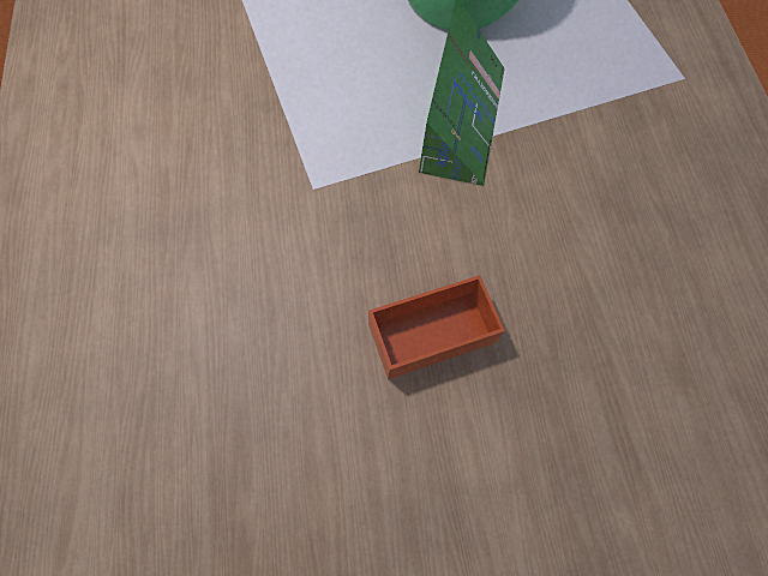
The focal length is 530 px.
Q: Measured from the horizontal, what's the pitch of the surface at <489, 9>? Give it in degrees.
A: 76 deg
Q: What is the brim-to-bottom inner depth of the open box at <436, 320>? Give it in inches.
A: 1.1 inches
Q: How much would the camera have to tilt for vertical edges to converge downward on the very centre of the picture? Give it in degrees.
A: 22 deg
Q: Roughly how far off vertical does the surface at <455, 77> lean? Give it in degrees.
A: 41 deg
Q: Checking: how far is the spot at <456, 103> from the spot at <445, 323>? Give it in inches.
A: 6.9 inches
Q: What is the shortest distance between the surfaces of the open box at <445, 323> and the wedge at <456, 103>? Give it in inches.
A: 3.7 inches
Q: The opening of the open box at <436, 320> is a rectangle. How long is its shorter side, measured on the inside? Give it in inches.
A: 1.5 inches
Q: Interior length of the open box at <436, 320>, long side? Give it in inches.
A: 3.1 inches
